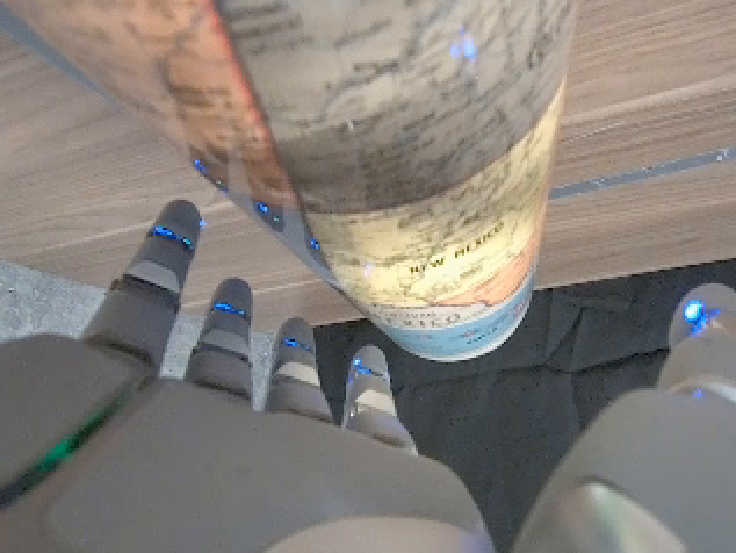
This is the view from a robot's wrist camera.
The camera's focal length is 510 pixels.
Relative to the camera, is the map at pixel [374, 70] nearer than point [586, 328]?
Yep

